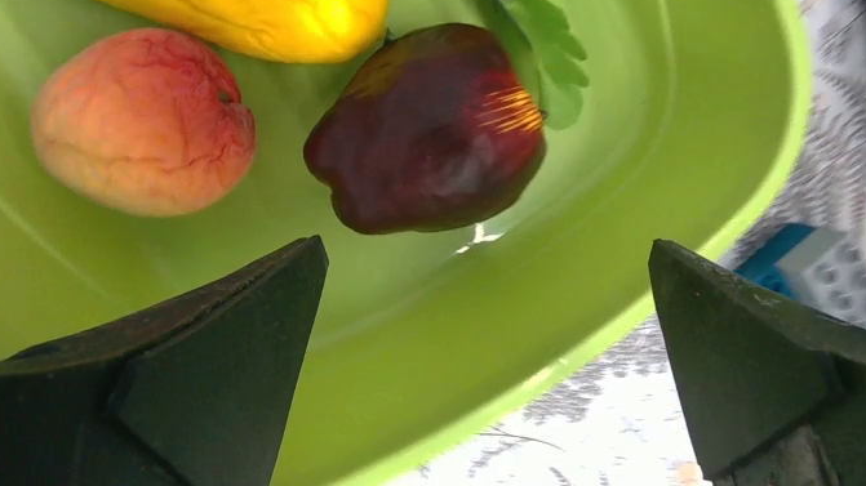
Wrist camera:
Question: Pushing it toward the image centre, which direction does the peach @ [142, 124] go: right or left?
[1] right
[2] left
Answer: 1

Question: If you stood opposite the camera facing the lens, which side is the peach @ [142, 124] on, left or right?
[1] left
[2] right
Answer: 2

